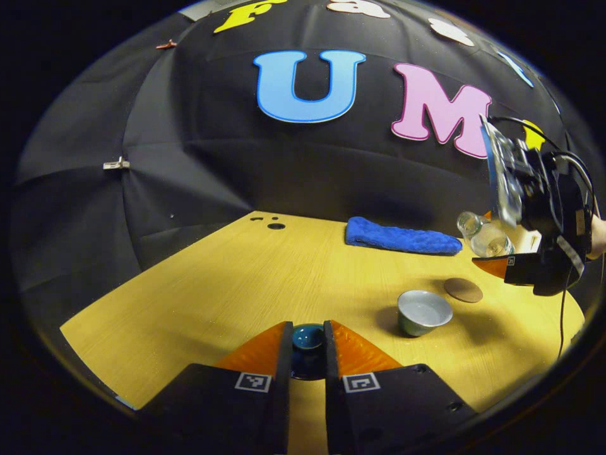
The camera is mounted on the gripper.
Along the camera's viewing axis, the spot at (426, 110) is 0.399 metres out.
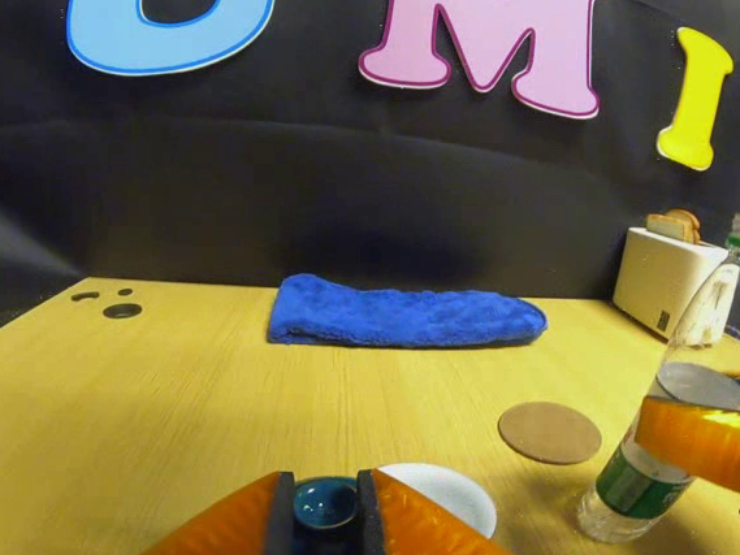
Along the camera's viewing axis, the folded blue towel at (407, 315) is 0.519 metres out.
